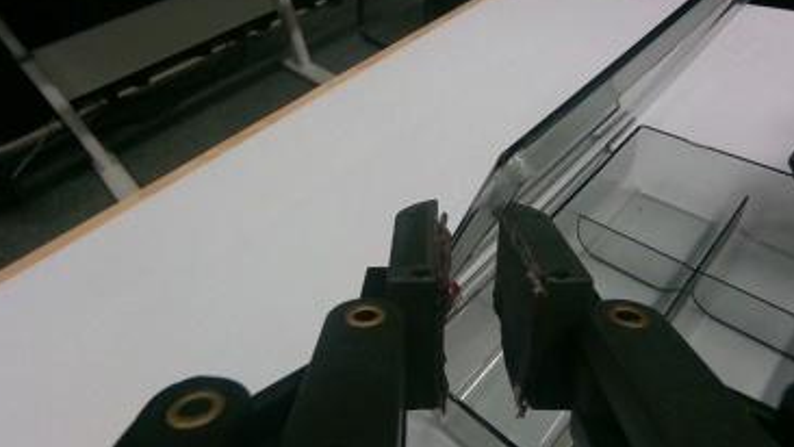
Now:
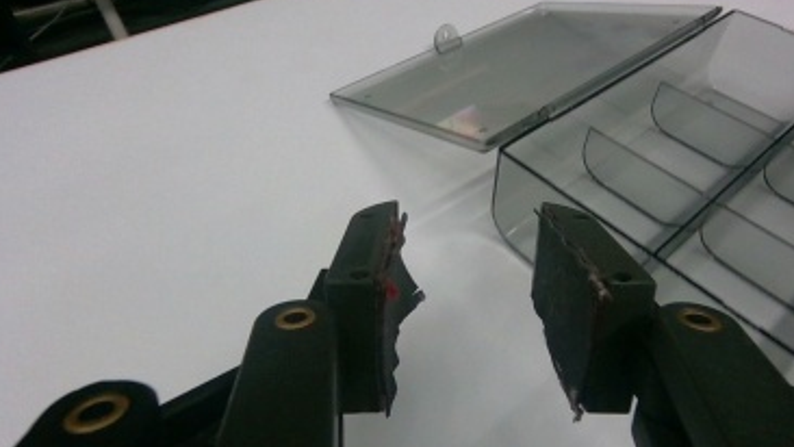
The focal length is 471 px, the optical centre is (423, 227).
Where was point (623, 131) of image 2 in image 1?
hidden
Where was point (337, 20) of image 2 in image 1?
[276, 176]
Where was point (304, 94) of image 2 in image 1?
[249, 274]
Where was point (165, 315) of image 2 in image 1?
out of view
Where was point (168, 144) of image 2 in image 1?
[122, 362]
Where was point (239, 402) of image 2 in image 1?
on the gripper
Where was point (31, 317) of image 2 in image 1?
out of view
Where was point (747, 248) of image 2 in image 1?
hidden
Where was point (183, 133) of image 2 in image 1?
[136, 346]
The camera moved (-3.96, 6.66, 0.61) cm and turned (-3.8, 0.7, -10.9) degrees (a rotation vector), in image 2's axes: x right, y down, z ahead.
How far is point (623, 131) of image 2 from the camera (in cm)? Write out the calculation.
In image 1: hidden, so can't triangulate
Depth by eye ≈ 24.4 cm
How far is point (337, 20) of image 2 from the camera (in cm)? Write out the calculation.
In image 1: (276, 176)
Lens distortion: small
Without the rotation = (276, 176) rotated by (3.8, -0.7, 10.9) degrees = (283, 116)
Shift in y = 116 - 20 = 96 px
Pixels from centre = 116 - 227 = -111 px
Depth = (focal length × move down - pixels from centre × move ahead) / shift = (471 × 6.66 - (-111) × 0.61) / 96 = (3136.86 - (-67.71)) / 96 = 3204.57 / 96 = 33.4 cm
